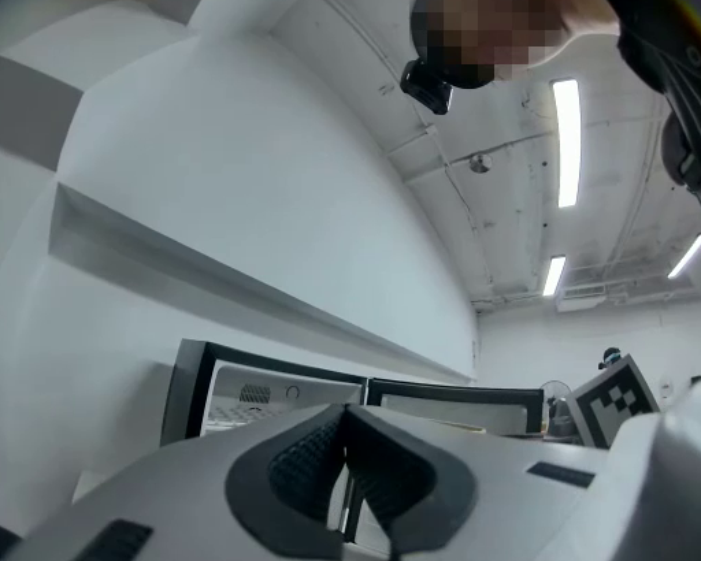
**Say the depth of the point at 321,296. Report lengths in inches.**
32.5 in

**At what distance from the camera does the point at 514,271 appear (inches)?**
120.6 in

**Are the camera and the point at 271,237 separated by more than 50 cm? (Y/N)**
Y

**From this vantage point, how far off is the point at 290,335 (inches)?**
34.0 in

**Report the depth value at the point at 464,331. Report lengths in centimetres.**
294.0 cm

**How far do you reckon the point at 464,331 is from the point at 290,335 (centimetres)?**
296.3 cm

